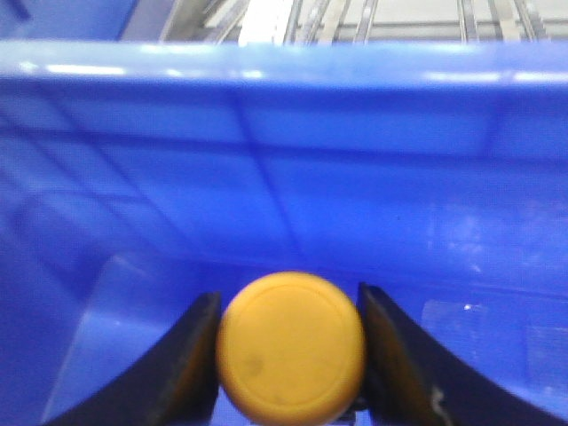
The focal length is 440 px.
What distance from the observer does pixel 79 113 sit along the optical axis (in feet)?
0.48

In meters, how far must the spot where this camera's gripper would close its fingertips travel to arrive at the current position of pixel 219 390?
0.02

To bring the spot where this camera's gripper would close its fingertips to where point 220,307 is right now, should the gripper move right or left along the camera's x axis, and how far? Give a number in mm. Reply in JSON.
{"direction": "left", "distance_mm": 18}

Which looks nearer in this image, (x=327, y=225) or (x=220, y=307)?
(x=220, y=307)

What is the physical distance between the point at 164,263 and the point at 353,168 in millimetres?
166

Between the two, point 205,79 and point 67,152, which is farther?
point 67,152

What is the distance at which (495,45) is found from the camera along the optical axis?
4.23 inches

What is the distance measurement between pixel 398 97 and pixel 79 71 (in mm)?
93

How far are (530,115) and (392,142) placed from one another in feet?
0.12

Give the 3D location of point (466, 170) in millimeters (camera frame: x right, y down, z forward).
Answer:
(57, -10, 135)

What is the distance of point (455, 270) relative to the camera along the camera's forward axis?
0.21 m

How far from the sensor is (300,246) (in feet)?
0.71

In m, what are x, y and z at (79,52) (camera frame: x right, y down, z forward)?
(-0.061, -0.045, 0.134)

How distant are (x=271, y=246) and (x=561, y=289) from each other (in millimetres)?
140

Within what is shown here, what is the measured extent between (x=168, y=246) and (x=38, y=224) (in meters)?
0.07

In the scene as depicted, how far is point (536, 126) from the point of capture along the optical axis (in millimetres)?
113

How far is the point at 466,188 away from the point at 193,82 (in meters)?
0.09

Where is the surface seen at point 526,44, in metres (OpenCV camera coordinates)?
(0.059, -0.038, 0.106)

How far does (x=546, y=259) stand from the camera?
18.2 centimetres

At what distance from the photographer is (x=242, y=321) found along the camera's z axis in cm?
10.4

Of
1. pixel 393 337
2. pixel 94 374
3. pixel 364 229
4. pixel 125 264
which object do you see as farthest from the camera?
pixel 125 264

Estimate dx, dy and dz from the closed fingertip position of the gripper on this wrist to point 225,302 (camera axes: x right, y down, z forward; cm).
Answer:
(-3.5, 2.6, 13.7)

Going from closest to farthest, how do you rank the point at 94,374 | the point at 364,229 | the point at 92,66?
the point at 92,66, the point at 364,229, the point at 94,374

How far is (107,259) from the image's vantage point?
275mm

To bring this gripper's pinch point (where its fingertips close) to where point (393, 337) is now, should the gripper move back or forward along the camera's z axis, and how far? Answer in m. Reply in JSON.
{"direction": "back", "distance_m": 0.030}

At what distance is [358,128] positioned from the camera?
0.13 metres

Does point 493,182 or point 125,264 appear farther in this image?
point 125,264
